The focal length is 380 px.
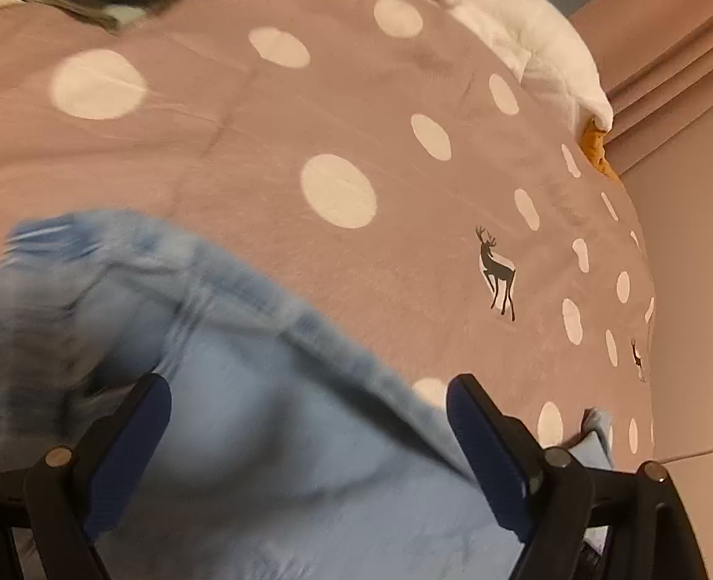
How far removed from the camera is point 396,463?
21.4 cm

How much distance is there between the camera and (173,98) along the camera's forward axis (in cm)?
22.6

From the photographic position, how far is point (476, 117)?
478 millimetres

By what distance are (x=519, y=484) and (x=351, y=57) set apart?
17.51 inches

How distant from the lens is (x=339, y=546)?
17.9 centimetres

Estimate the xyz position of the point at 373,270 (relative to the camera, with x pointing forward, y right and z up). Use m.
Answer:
(0.282, 0.013, 0.015)

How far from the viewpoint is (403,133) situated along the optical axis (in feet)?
1.277

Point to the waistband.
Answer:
[20, 305]

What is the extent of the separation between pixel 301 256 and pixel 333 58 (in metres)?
0.266

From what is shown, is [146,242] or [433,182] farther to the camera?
[433,182]

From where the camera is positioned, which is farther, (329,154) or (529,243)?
(529,243)

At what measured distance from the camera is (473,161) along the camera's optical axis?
46.7cm

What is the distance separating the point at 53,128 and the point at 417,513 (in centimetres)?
33.3

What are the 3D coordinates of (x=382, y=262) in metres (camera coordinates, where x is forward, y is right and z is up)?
(0.292, 0.020, 0.021)

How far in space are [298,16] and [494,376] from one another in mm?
440

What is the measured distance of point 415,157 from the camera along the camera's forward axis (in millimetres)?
383

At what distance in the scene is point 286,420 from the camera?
0.611 ft

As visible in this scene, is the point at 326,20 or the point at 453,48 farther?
the point at 453,48

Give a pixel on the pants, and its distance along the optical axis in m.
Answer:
(251, 491), 0.165 m

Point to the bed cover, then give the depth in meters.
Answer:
(280, 117), 0.284 meters
